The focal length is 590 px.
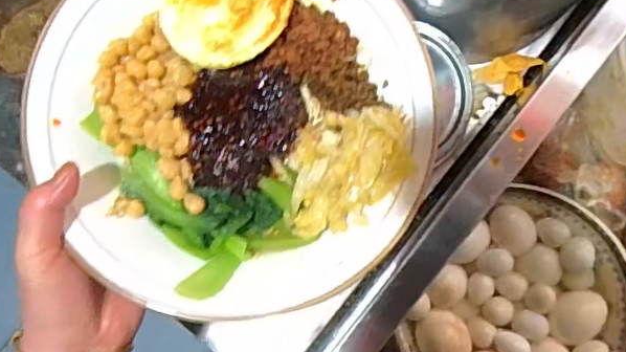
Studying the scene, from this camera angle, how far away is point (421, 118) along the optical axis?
0.333m

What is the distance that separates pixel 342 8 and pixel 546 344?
1.175 ft

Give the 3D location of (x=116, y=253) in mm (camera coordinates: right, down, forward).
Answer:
(-107, 42, 311)

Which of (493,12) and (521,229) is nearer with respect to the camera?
(493,12)

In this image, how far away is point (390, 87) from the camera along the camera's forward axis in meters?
0.346

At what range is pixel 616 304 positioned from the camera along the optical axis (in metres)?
0.532

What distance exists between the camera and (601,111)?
54.3 centimetres

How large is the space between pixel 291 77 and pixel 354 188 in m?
0.071

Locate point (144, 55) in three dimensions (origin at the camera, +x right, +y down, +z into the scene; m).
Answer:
(-0.100, -0.071, 0.342)

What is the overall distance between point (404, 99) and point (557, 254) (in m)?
0.285

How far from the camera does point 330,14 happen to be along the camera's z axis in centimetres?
35.5

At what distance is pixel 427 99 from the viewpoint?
33.2cm

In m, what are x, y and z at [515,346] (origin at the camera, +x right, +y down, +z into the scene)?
(0.176, 0.150, 0.526)

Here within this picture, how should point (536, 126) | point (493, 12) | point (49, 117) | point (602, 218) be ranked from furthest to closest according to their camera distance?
point (602, 218)
point (493, 12)
point (536, 126)
point (49, 117)

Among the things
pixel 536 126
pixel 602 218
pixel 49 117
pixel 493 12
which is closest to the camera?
pixel 49 117

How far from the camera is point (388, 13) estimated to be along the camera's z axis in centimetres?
33.8

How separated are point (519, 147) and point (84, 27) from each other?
300mm

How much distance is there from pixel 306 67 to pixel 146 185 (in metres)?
0.115

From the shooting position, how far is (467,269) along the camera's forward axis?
1.784ft

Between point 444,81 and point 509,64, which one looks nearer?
point 444,81

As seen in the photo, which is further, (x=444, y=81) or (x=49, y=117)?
(x=444, y=81)

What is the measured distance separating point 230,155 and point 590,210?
368mm

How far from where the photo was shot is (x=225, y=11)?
1.067 ft
